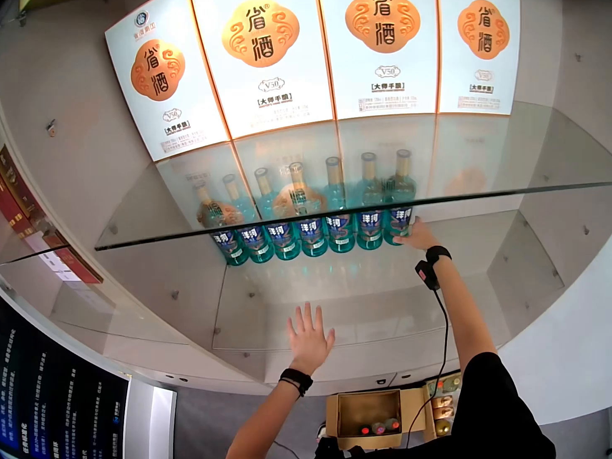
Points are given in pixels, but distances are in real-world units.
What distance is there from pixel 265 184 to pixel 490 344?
1.730 ft

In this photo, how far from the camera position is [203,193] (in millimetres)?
579

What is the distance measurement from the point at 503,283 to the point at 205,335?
107.1 cm

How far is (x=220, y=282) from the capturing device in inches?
26.95

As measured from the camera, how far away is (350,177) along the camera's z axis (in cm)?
58.5

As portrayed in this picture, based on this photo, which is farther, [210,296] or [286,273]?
[286,273]

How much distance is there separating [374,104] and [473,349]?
0.402 metres

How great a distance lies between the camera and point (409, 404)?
3.145 ft

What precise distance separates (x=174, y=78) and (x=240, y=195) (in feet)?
1.056

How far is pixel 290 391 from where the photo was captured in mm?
396

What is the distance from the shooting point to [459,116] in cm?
36.3

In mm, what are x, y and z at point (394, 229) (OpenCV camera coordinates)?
(231, -1, 642)

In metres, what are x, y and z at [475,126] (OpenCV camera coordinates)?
(0.310, -0.192, 0.371)

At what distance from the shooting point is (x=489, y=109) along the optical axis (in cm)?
34.2

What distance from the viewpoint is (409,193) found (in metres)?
0.552

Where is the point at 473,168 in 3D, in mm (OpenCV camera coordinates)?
(328, -123, 419)

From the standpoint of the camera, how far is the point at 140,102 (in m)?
0.336

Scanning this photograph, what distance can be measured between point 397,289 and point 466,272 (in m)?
0.391

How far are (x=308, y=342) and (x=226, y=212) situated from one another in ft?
1.049
